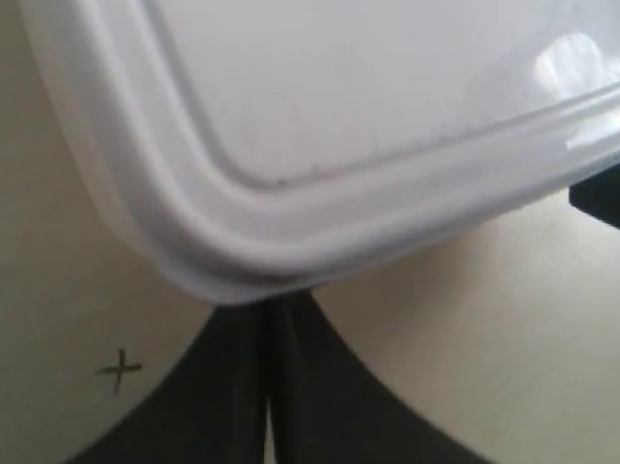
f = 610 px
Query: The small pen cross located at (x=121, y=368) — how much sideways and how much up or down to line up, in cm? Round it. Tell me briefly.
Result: Shift 3 cm left and 3 cm down.
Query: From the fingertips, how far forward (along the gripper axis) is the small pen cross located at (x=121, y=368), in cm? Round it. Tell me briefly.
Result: Around 2 cm to go.
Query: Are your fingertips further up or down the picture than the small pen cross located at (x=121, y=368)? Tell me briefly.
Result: The fingertips are further up in the picture.
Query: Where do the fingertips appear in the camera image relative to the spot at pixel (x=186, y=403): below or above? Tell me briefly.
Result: The fingertips appear above the spot at pixel (x=186, y=403) in the camera image.
